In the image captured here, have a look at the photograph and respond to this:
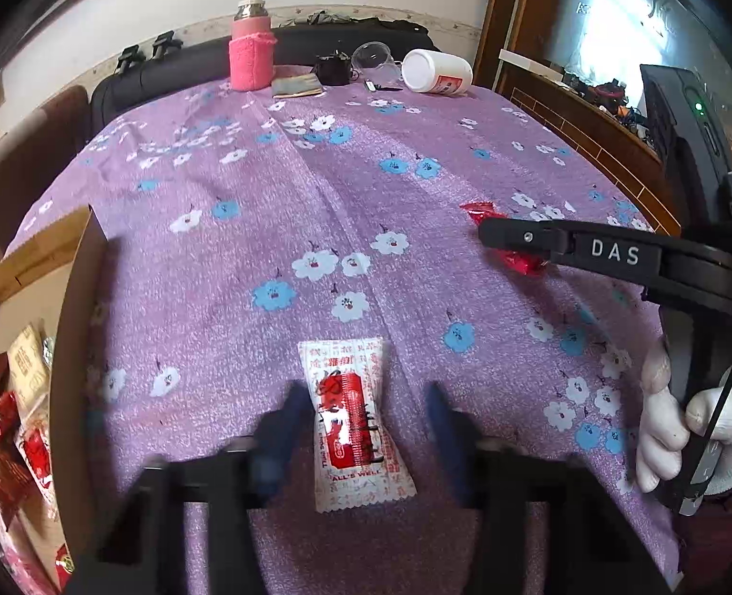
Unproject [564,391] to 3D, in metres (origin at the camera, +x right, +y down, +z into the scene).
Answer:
(0.115, 0.053, 0.135)

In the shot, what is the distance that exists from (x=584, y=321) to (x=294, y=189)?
9.34 inches

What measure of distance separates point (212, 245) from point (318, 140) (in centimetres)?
15.9

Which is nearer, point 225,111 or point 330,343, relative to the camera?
point 330,343

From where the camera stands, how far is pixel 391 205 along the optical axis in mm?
212

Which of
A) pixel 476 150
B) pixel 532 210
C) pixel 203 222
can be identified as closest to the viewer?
pixel 203 222

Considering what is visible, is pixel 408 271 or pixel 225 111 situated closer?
pixel 408 271

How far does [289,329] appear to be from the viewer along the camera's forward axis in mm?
145

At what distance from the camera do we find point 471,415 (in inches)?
4.98

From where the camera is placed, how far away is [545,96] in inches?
32.11

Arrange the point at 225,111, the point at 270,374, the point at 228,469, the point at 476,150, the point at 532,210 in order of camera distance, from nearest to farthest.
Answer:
the point at 228,469 → the point at 270,374 → the point at 532,210 → the point at 476,150 → the point at 225,111

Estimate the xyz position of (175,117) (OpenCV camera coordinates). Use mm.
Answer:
(-302, -292, 328)

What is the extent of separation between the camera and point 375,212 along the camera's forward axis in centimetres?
20.4

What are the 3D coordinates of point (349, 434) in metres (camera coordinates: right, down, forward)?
(-0.007, 0.058, 0.116)

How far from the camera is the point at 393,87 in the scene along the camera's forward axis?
42.4cm

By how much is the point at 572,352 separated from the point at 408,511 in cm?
13.7

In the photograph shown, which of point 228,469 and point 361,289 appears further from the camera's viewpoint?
point 361,289

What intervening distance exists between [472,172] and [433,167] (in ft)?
0.144

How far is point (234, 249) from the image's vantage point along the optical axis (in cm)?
17.2

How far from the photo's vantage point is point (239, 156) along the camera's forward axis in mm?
237

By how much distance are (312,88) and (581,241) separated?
17.86 inches

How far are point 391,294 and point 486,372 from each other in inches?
2.65

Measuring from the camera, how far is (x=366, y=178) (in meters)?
0.229
